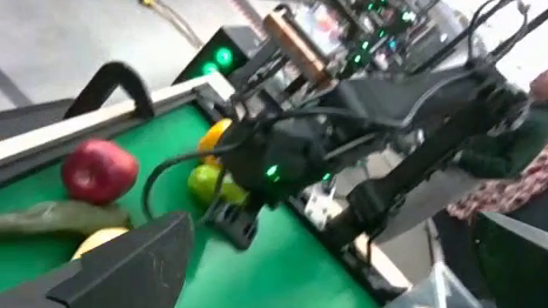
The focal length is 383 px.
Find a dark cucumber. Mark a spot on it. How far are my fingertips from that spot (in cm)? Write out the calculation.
Where the fingertips would meet: pixel (336, 229), depth: about 11.0 cm
Dark cucumber: pixel (46, 222), depth: about 33.1 cm
Forward = object depth - fingertip depth = 33.1 - 11.0 = 22.1 cm
Right of the fingertips: about -23.3 cm
Down from the fingertips: about 3.2 cm
Straight-line distance = sqrt(forward^2 + right^2 + down^2) = sqrt(22.1^2 + (-23.3)^2 + 3.2^2) = 32.3 cm
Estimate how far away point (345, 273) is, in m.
0.707
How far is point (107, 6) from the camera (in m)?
2.333
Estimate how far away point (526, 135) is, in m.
1.810
